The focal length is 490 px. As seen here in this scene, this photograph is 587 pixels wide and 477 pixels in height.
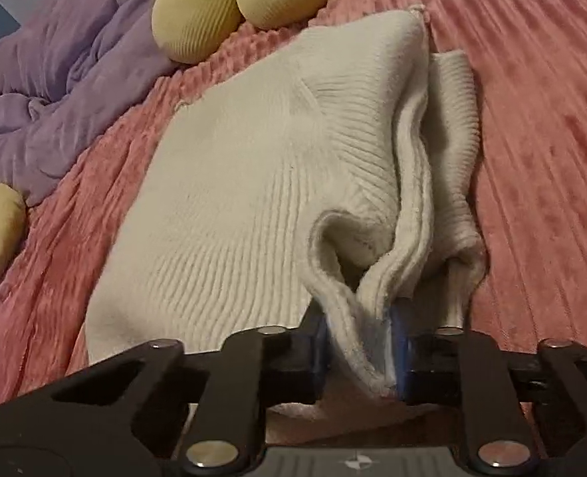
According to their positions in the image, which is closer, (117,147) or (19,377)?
(19,377)

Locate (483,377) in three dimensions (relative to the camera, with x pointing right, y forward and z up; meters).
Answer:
(0.031, 0.077, -0.024)

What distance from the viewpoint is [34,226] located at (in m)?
0.747

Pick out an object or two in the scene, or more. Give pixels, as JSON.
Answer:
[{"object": "knit", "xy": [253, 195]}]

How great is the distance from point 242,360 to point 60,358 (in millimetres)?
389

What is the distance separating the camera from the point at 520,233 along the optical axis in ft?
0.582

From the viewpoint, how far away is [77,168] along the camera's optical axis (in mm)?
684

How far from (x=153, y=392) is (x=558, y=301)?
0.439 feet

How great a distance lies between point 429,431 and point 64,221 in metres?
0.576

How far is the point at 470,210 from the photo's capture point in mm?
202

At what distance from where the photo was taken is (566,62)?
200 mm

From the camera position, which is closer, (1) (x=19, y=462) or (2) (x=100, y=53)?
(1) (x=19, y=462)

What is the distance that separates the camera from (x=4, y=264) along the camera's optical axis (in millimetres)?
713

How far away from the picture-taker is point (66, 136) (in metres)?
0.767

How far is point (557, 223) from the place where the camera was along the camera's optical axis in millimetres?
166

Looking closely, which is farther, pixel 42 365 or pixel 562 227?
pixel 42 365

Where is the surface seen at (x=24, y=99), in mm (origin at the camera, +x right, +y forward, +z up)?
(-657, 1031, 311)
